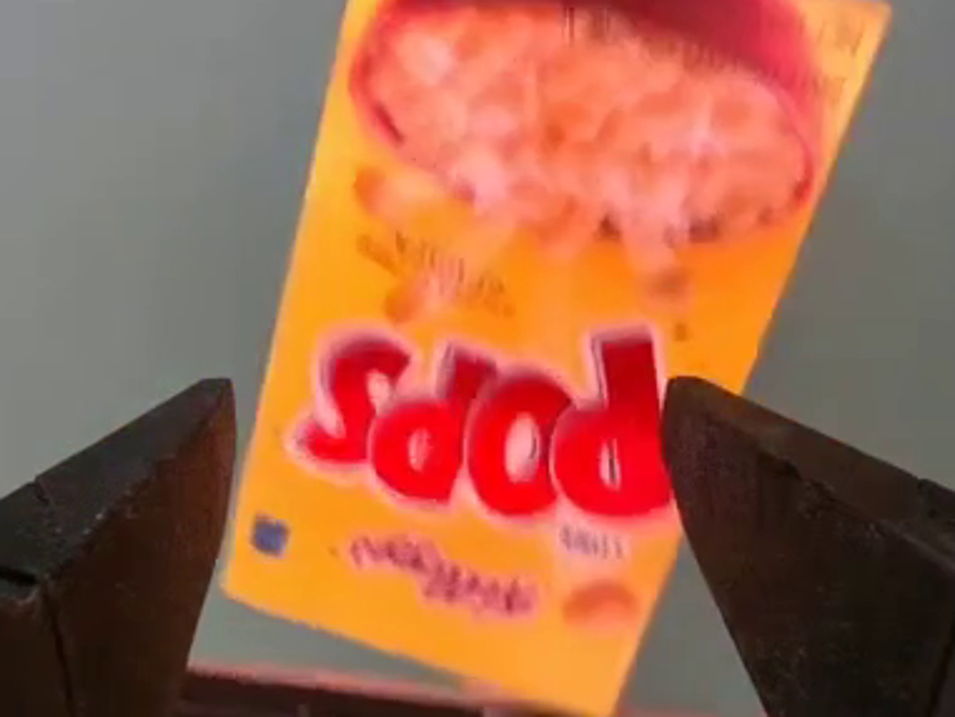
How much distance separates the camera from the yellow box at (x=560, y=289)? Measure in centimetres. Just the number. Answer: 12.5
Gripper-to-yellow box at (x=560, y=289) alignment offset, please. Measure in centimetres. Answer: right by 1.5; up by 1.2
